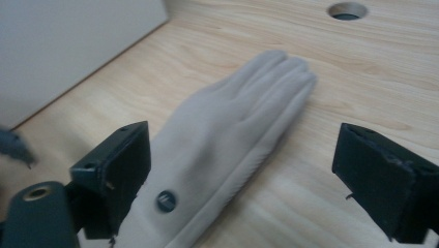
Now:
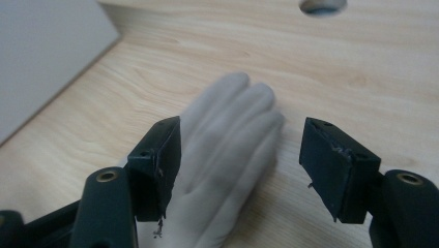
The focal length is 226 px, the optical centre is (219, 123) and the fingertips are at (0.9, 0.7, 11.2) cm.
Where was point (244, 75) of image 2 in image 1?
[282, 53]
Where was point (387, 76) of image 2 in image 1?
[396, 68]
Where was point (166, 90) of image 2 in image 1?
[210, 63]
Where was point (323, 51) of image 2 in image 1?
[344, 45]
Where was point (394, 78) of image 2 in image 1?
[402, 69]
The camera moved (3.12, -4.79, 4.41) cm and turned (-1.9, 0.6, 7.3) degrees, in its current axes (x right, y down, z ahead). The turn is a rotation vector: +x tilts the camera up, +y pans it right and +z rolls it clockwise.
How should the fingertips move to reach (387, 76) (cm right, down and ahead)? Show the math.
Match in image 1: (396, 68)
Lens distortion: small
Without the rotation = (396, 68) rotated by (1.9, -0.6, -7.3) degrees = (385, 38)
Parallax in y = 38 − 76 = -38 px
Pixels from centre = 38 − 123 = -85 px
Depth = (focal length × move down − pixels from centre × move ahead) ÷ parallax = (226 × (-4.79) − (-85) × 4.41) ÷ (-38) = (-1082.54 − (-374.85)) ÷ (-38) = -707.69 ÷ (-38) = 18.6 cm
Right of the camera ≈ 14.1 cm
Down from the camera ≈ -3.9 cm
Offset = (right, down, depth) − fingertips = (14.1, -3.9, 18.6) − (0.9, 0.7, 11.2) = (13.2, -4.6, 7.4) cm
Would closing now pinch that exact spot? no
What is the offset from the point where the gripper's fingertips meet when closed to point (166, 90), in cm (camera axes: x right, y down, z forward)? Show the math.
Match in image 1: (210, 63)
Lens distortion: small
Without the rotation = (210, 63) rotated by (1.9, -0.6, -7.3) degrees = (199, 57)
Parallax in x = 199 − 166 = 33 px
Pixels from centre = 199 − 219 = -20 px
Depth = (focal length × move right − pixels from centre × move ahead) ÷ parallax = (226 × 3.12 − (-20) × 4.41) ÷ 33 = (705.12 − (-88.2)) ÷ 33 = 793.32 ÷ 33 = 24.0 cm
Right of the camera = (x − centre x) × depth ÷ focal length = (166 − 219) × 24.0 ÷ 226 = -5.6 cm
Down from the camera = (y − centre y) × depth ÷ focal length = (90 − 123) × 24.0 ÷ 226 = -3.5 cm
Offset = (right, down, depth) − fingertips = (-5.6, -3.5, 24.0) − (0.9, 0.7, 11.2) = (-6.5, -4.2, 12.8) cm
Would closing now pinch that exact spot? no
